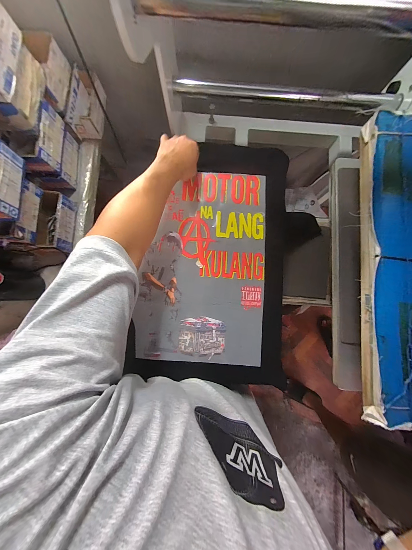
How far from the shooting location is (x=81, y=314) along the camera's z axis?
19.9 centimetres

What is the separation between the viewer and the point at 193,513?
0.518 feet

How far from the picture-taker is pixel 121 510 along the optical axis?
0.441ft

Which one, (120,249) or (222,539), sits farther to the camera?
(120,249)

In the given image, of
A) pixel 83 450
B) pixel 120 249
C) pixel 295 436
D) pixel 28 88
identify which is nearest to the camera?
pixel 83 450

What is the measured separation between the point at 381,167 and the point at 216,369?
59.5 cm

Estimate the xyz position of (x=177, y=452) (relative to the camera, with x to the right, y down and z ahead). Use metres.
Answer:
(-0.027, 0.163, 0.183)

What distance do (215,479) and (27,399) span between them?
0.17 meters

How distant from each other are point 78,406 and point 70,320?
3.01 inches

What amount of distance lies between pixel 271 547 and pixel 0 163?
703 millimetres

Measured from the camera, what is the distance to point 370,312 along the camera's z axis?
38.4 cm

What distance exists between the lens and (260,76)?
68.4cm

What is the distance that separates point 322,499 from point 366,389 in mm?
1655

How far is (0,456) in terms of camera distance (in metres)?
0.12

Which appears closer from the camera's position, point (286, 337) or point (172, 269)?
point (172, 269)

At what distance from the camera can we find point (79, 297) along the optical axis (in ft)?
0.66

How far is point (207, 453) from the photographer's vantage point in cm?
20.3

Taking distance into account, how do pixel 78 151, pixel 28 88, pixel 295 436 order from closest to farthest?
pixel 28 88, pixel 78 151, pixel 295 436

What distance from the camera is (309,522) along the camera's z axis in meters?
0.21

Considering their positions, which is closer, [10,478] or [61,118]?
[10,478]

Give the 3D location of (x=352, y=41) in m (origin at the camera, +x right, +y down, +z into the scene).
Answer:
(0.441, -0.702, 0.598)

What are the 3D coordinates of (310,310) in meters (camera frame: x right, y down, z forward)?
(0.701, 0.241, 1.340)

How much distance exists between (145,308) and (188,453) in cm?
31.7
